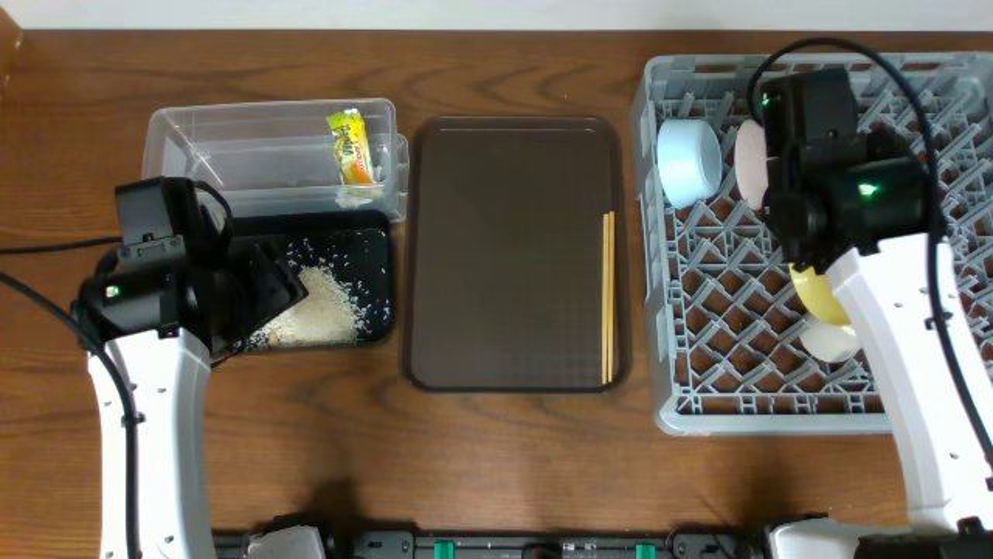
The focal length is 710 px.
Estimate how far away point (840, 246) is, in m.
0.461
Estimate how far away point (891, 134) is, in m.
0.582
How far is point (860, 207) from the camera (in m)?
0.459
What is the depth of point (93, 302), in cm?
47.8
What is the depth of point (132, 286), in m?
0.482
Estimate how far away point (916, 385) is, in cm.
42.4
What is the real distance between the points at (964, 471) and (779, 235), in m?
0.220
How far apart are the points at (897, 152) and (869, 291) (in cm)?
19.6
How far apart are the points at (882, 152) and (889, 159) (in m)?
0.008
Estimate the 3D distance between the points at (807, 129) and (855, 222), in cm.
9.3
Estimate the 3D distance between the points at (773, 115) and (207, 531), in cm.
49.7
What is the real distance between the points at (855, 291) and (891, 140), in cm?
19.4
